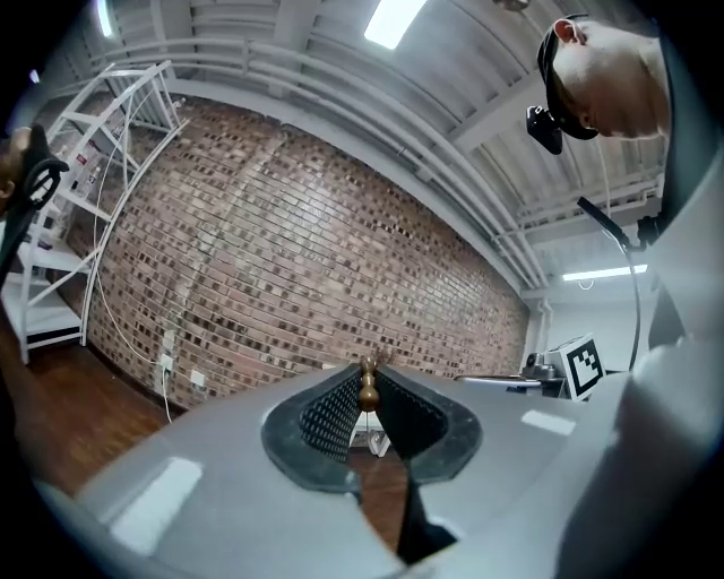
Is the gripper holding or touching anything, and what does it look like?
It appears to have a small, shiny, brownish-gold object with rounded bulges between its fingertips.
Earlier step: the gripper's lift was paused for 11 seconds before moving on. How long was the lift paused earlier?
11 seconds
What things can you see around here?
There's a brick wall, a white metal frame with steps or shelves, ceiling pipes and lights, a black-and-white marker, a person wearing a dark cap, and a grey surface with dark gripper jaws.
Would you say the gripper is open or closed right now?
Nearly closed at the tips
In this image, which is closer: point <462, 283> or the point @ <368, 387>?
the point @ <368, 387>
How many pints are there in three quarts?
Three quarts make six pints.
